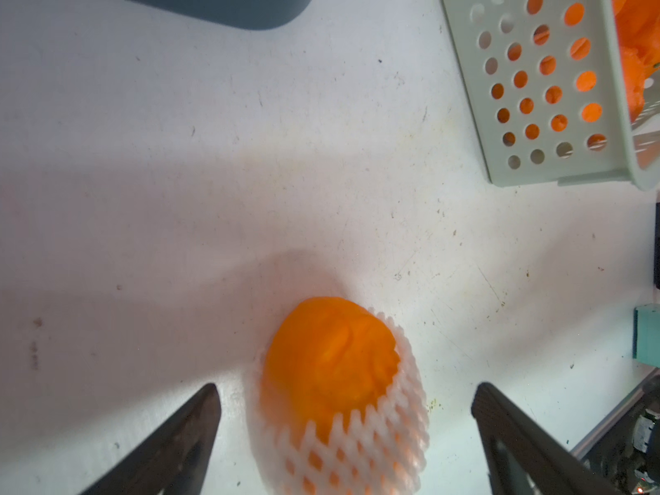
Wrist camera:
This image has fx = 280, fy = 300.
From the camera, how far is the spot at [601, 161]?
The camera is 5.3 inches from the spot at [601, 161].

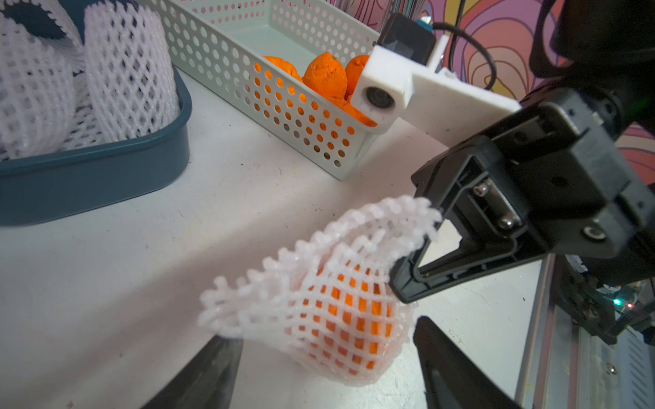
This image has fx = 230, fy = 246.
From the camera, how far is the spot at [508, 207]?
The camera is 4.7 inches from the spot at [508, 207].

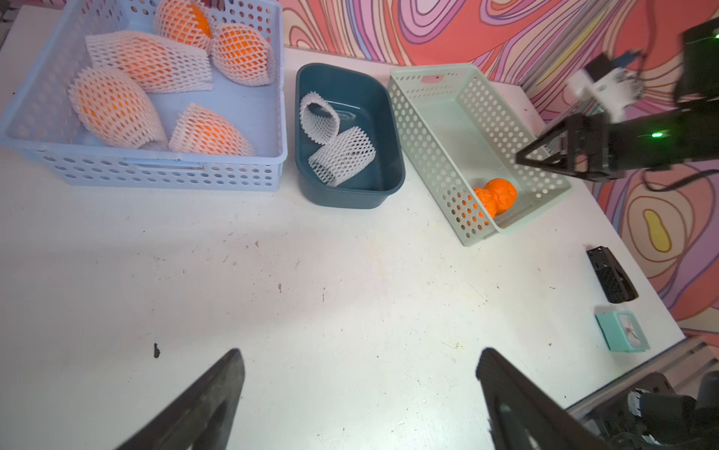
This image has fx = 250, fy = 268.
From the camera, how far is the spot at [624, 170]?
The camera is 12.2 inches from the spot at [624, 170].

